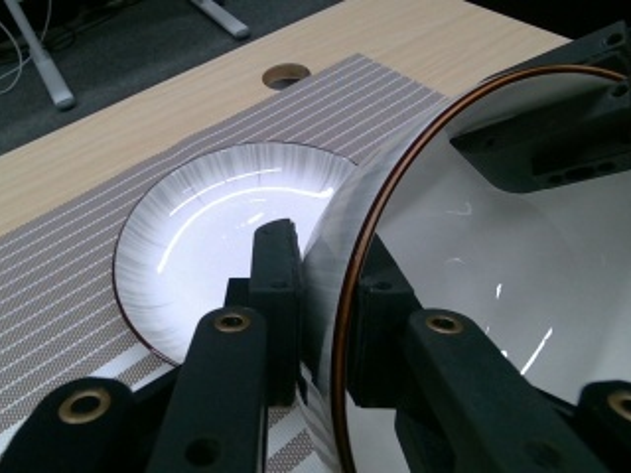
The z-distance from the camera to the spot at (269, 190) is 0.32 m.
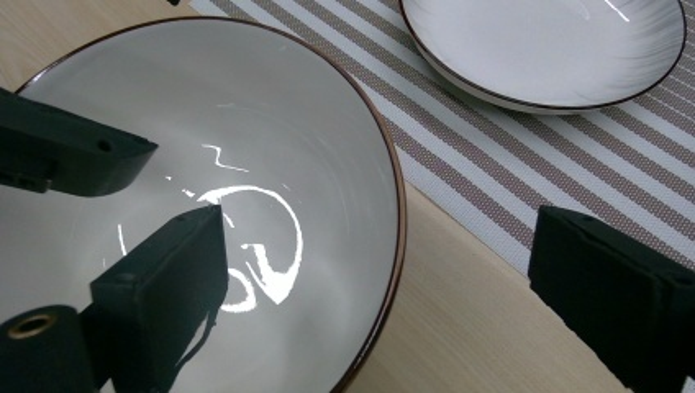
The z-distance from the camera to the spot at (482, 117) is 0.24 m.
